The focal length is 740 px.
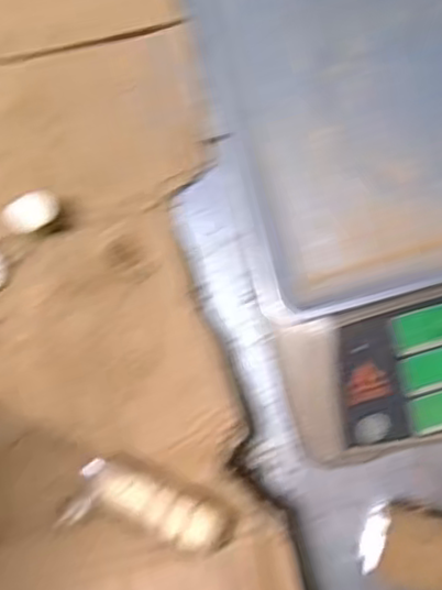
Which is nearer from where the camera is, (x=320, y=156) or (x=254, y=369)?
(x=320, y=156)

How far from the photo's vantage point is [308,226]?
432 mm

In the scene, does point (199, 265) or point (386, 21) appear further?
point (199, 265)

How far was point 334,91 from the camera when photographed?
44.3 centimetres

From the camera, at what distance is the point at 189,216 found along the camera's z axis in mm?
537

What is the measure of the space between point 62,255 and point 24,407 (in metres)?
0.104

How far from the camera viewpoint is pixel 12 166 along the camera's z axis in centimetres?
56.2

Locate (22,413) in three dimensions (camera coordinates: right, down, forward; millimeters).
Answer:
(-128, 75, 527)

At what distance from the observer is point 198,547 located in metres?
0.452

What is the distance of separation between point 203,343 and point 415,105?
21.5 cm

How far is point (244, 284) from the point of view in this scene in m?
0.523

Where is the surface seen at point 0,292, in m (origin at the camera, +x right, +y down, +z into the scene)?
(-0.149, -0.004, 0.540)

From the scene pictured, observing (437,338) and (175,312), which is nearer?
(437,338)

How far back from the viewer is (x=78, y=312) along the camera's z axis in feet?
1.757

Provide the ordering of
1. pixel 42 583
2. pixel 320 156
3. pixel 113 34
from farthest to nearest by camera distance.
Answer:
pixel 113 34
pixel 42 583
pixel 320 156

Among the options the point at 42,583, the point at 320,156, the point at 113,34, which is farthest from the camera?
the point at 113,34

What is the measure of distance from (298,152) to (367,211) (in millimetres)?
55

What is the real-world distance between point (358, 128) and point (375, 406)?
0.176 metres

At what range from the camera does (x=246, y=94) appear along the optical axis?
0.440 meters

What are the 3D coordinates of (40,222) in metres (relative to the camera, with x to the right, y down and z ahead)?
(-0.120, -0.051, 0.519)

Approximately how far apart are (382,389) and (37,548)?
0.769 ft

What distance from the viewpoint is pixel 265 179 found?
436 mm

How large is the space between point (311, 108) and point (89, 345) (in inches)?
8.84
